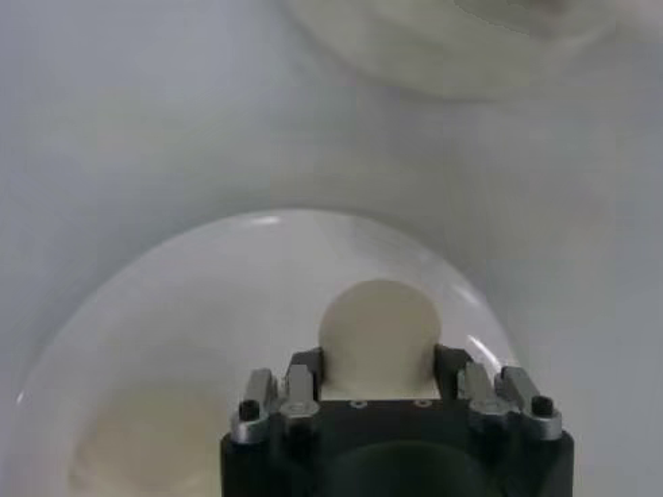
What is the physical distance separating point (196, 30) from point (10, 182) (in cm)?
13.9

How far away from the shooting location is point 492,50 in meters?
0.321

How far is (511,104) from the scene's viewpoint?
329mm

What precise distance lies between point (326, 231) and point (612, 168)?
0.249 metres

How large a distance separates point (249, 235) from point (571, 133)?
26.2 cm

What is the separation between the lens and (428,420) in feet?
0.491

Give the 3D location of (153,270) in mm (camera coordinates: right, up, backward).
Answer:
(-98, -12, -254)

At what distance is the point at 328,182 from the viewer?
299 mm

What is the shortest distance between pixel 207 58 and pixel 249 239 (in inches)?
4.66

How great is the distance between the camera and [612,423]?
1.129 feet

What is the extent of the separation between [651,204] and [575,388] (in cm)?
16.6

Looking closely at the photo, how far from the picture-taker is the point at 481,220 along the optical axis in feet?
1.057

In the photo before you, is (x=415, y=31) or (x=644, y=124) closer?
(x=415, y=31)

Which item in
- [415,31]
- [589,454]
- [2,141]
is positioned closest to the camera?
[2,141]

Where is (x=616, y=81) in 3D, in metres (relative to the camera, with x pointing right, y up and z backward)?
(0.232, 0.136, -0.349)

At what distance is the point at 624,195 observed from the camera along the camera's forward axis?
0.349 metres

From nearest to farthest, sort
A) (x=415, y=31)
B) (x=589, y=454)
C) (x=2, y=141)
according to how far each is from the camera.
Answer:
(x=2, y=141) → (x=415, y=31) → (x=589, y=454)

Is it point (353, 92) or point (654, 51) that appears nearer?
point (353, 92)

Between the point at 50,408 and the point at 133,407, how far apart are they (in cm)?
4.0

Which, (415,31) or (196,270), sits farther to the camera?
(415,31)

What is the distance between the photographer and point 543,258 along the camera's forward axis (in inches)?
13.10

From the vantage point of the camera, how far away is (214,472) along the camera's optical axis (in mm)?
269

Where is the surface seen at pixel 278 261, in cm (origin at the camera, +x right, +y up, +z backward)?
(-3.2, -0.8, -27.5)
